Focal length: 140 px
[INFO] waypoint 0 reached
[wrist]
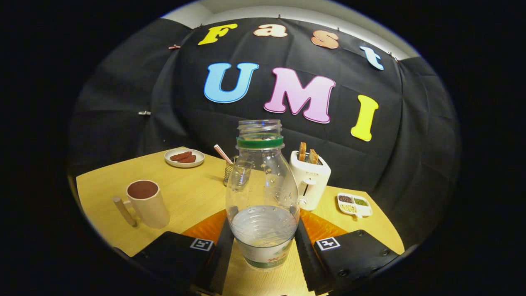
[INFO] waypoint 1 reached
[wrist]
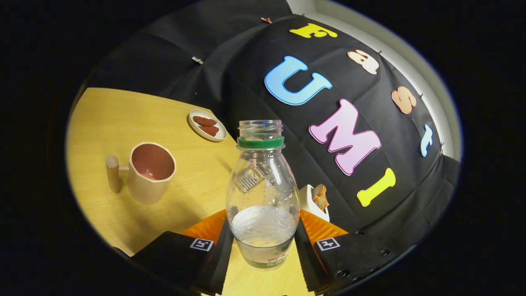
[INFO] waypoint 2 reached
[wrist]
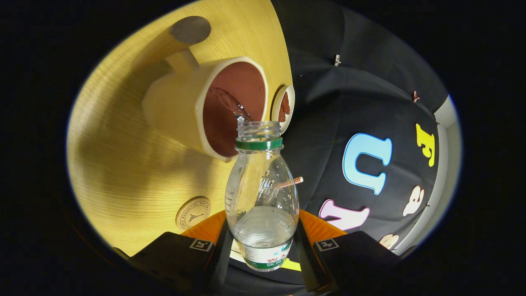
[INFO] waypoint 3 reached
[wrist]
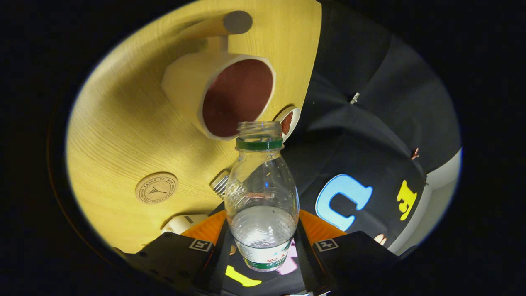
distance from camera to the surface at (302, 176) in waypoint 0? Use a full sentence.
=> In camera coordinates, the surface at (302, 176) in waypoint 0 has a depth of 0.331 metres.
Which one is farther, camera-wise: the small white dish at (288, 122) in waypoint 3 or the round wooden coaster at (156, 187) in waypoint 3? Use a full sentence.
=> When the small white dish at (288, 122) in waypoint 3 and the round wooden coaster at (156, 187) in waypoint 3 are compared by camera distance, the farther is the small white dish.
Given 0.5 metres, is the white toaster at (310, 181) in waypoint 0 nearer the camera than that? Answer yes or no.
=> yes
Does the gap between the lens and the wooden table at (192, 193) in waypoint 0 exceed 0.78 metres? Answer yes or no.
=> no
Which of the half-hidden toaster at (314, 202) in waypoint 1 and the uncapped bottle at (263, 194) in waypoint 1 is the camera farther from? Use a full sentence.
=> As for the half-hidden toaster at (314, 202) in waypoint 1 and the uncapped bottle at (263, 194) in waypoint 1, the farther away is the half-hidden toaster.
